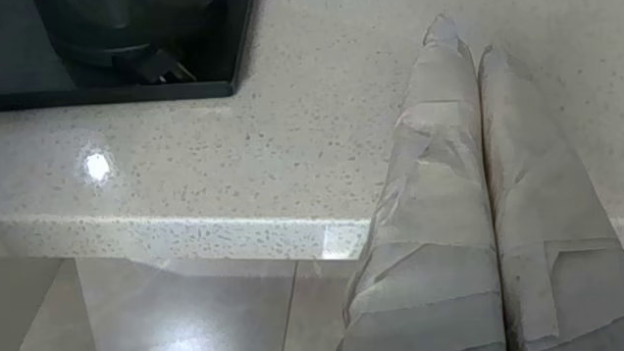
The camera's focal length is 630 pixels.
Depth-wise, how much farther is the spot at column 438, row 5 than the spot at column 28, row 248 (metres)? 0.090 m
For this image, determine the depth of the spot at column 141, row 51. Answer in metres. 0.472 m
What's the z-distance of the spot at column 622, row 73 from the camera (metres)? 0.422 m
Does the spot at column 45, row 196 appear deeper in the image than the spot at column 63, row 333? (Y/N) N
what is distance of the spot at column 68, row 106 to the camera
Answer in metres. 0.453 m
